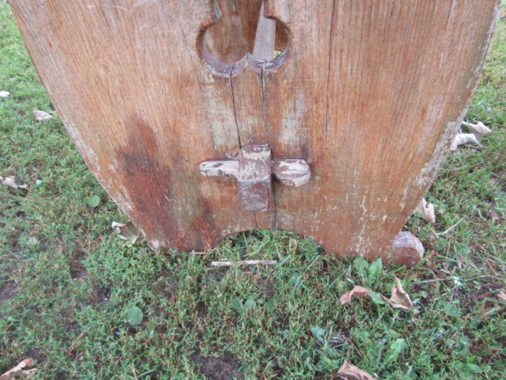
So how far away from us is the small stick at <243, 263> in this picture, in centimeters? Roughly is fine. It's roughly 46 cm from the lens.
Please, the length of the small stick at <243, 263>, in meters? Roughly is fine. Around 0.06 m long.
